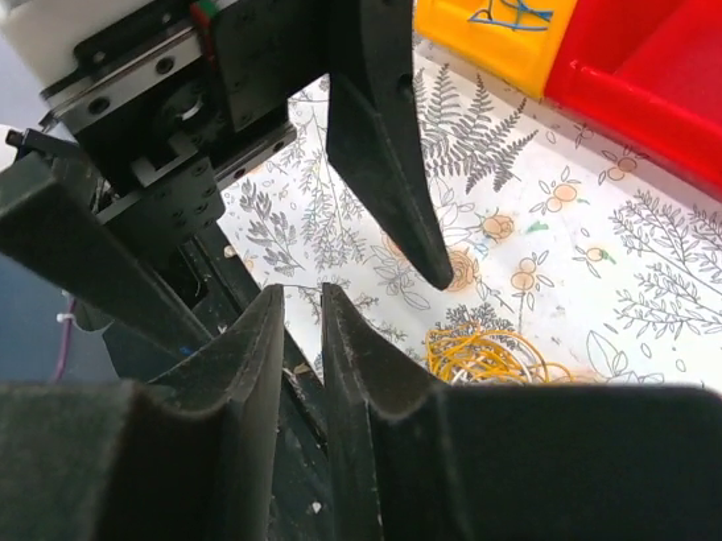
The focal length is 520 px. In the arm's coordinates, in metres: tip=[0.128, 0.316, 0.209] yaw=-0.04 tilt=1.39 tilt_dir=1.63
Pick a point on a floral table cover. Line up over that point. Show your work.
Floral table cover: at (584, 250)
Spot straight below the gripper: (477, 400)
Gap right in the picture ≈ 0.074 m
Gap up in the picture ≈ 0.077 m
Picture right, in the arm's axes = (cos(yaw), sin(yaw)) = (cos(-0.04), sin(-0.04)) = (0.999, -0.040)
Picture up, in the arm's axes = (-sin(yaw), cos(yaw)) = (0.040, 0.999)
Move = gap right × picture right + gap up × picture up = 0.074 × (0.999, -0.040) + 0.077 × (0.040, 0.999) = (0.077, 0.074) m
Target = tip + move = (0.128, 0.316) + (0.077, 0.074) = (0.205, 0.390) m
Length of the move = √(0.077² + 0.074²) = 0.107 m
Lined up before moving (within 0.02 m)? 0.107 ≥ 0.02, so no
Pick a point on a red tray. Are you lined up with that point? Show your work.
Red tray: at (642, 60)
Spot straight below the gripper: (477, 400)
Gap right in the picture ≈ 0.134 m
Gap up in the picture ≈ 0.192 m
Picture right, in the arm's axes = (cos(yaw), sin(yaw)) = (cos(-0.04), sin(-0.04)) = (0.999, -0.040)
Picture up, in the arm's axes = (-sin(yaw), cos(yaw)) = (0.040, 0.999)
Move = gap right × picture right + gap up × picture up = 0.134 × (0.999, -0.040) + 0.192 × (0.040, 0.999) = (0.142, 0.186) m
Target = tip + move = (0.128, 0.316) + (0.142, 0.186) = (0.270, 0.502) m
Length of the move = √(0.142² + 0.186²) = 0.234 m
Lined up (within 0.02 m)? 0.234 ≥ 0.02, so no
